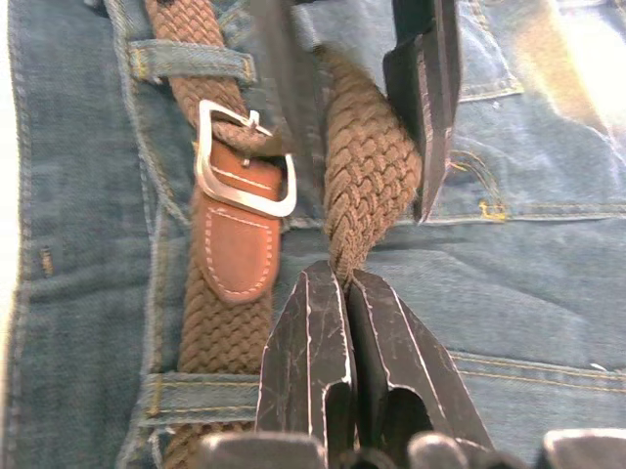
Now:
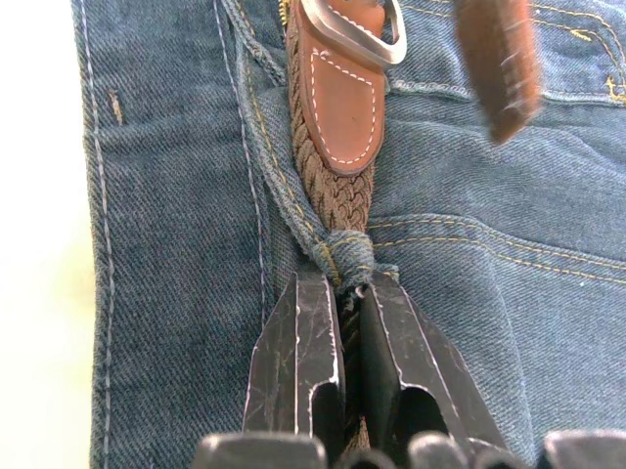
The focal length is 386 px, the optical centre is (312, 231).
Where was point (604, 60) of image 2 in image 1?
[478, 186]
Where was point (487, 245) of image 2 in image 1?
hidden
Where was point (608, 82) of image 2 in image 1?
[481, 204]
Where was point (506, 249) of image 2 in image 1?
hidden
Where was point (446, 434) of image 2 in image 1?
on the gripper
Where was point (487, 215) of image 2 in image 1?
hidden
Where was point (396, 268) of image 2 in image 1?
hidden
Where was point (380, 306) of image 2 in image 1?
on the gripper
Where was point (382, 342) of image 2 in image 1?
on the gripper
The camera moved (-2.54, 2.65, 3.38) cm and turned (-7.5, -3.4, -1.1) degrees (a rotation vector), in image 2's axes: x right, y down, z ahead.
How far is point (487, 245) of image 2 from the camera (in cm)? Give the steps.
Match in image 1: hidden, so can't triangulate
Depth by eye ≈ 11.8 cm
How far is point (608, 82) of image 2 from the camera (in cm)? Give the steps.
Match in image 1: (481, 204)
Lens distortion: small
Without the rotation = (481, 204) rotated by (7.5, 3.4, 1.1) degrees = (513, 155)
Disparity in x = 513 - 608 = -95 px
Pixels from centre = 513 - 312 = 201 px
Depth = (focal length * move right - pixels from centre * move ahead) / disparity = (386 * (-2.54) - 201 * 3.38) / (-95) = (-980.44 - 679.38) / (-95) = -1659.82 / (-95) = 17.5 cm
